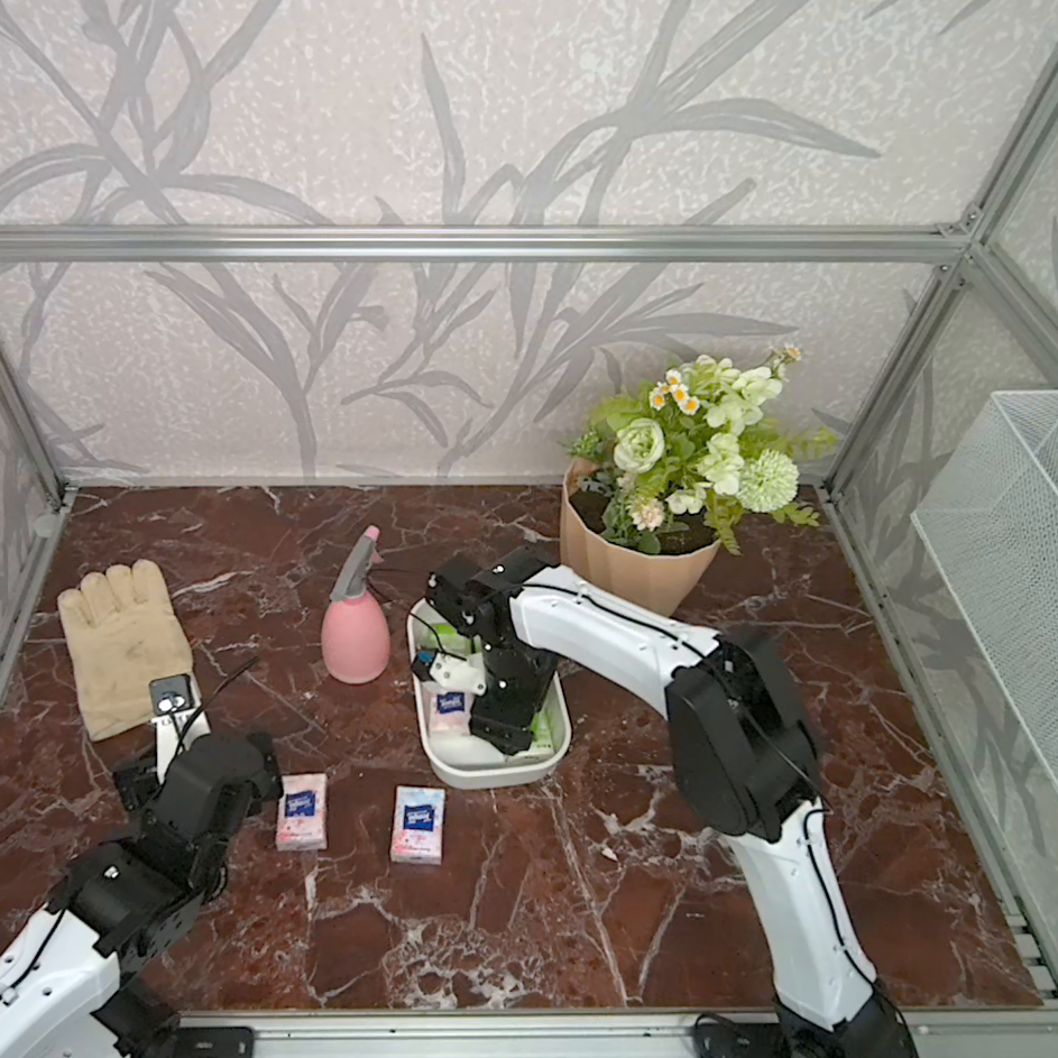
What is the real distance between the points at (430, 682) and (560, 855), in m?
0.229
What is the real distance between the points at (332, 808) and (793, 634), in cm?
62.5
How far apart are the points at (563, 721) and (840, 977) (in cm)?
35.0
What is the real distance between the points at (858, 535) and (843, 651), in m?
0.258
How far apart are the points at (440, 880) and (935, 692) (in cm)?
69.1
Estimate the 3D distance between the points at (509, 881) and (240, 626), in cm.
46.0
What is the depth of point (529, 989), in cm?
79.8
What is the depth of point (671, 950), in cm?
82.4
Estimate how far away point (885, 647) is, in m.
1.060
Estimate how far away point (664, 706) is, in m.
0.571
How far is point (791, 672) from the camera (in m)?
1.025
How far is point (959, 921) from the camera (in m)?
0.839
